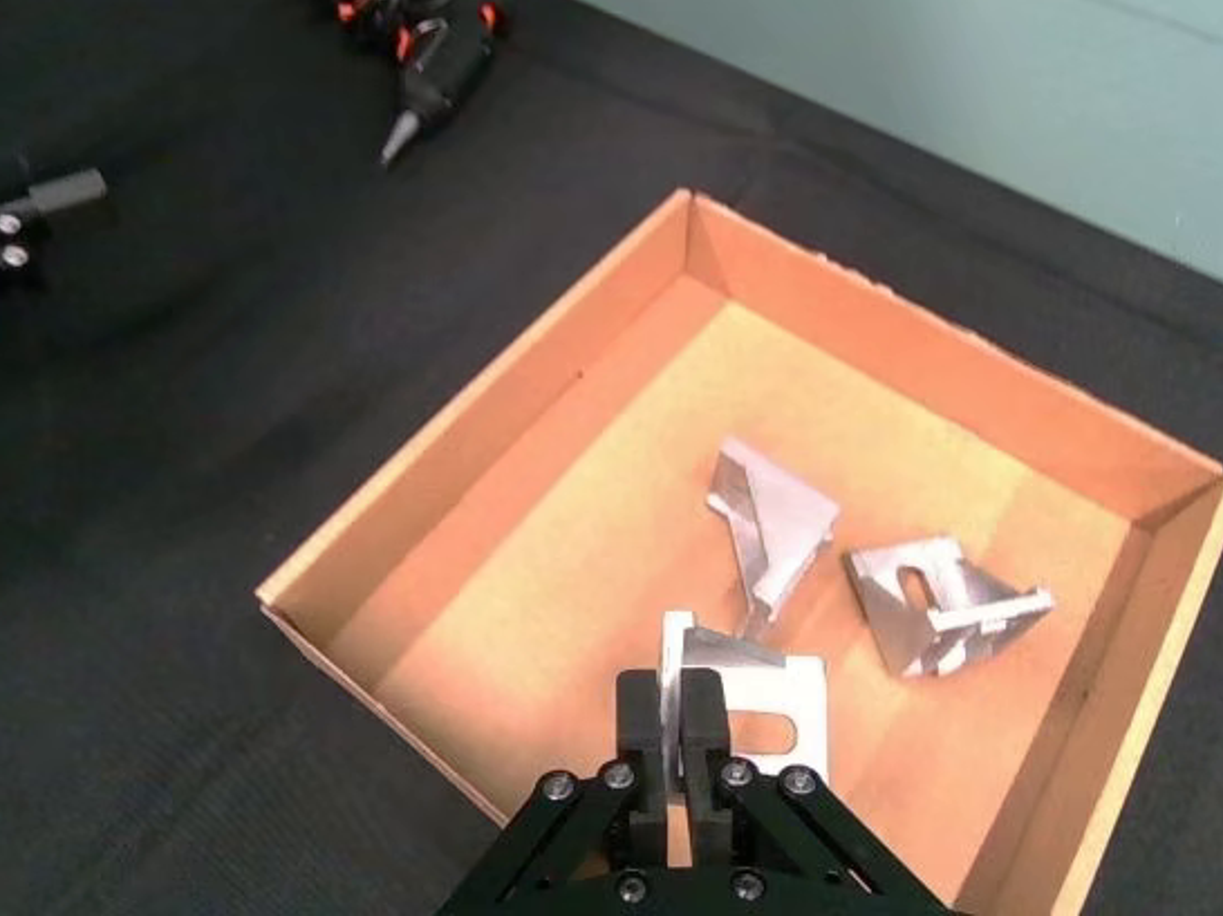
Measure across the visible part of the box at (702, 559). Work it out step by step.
Actual size: about 20.2 cm
Opposite edges: (430, 423), (1131, 774)
Size in the image = sqrt((1131 - 430)^2 + (774 - 423)^2) = 784 px
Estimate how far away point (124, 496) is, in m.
0.29
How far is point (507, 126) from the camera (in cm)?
40.2
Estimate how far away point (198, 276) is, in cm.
34.7
